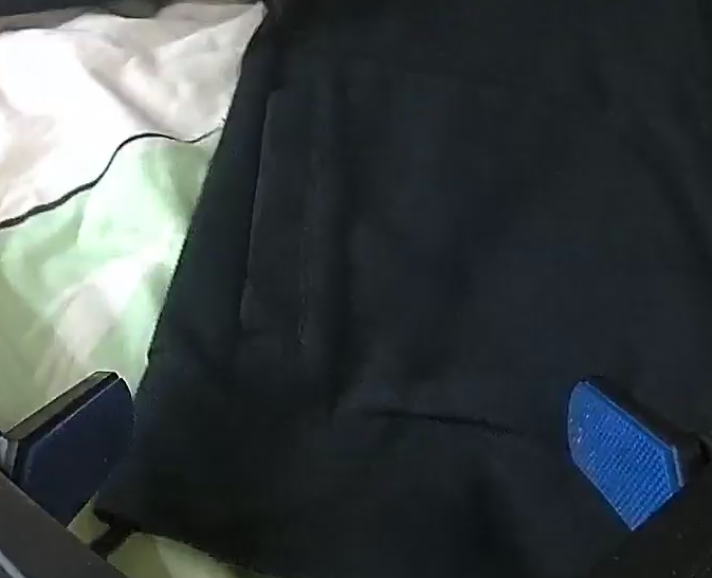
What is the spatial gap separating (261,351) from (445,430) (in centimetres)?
5.9

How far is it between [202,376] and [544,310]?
0.355 feet

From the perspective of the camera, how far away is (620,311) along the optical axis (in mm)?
244

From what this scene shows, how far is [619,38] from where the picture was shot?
1.081 feet

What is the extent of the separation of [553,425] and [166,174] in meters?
0.16

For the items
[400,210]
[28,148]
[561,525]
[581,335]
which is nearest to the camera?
[561,525]

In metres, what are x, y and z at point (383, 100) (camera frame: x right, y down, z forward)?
(0.011, -0.076, 0.311)

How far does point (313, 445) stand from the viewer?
21.8 cm

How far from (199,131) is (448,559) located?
0.19 metres

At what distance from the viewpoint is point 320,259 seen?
258mm

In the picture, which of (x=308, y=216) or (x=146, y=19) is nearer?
(x=308, y=216)

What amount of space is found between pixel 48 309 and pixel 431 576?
161 millimetres

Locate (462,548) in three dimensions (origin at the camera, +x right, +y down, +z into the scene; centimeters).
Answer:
(2.9, 7.0, 20.3)

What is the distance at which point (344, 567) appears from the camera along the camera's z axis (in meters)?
0.20

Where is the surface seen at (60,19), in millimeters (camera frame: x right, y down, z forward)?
(-150, -134, 362)

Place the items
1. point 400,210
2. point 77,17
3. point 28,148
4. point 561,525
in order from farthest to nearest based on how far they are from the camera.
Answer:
1. point 77,17
2. point 28,148
3. point 400,210
4. point 561,525

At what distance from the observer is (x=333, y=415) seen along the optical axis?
0.738 ft

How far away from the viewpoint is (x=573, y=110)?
0.993ft

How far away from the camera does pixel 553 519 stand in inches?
8.13

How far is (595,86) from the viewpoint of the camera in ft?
1.02

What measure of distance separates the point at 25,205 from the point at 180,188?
0.07 metres

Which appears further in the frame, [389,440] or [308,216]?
[308,216]
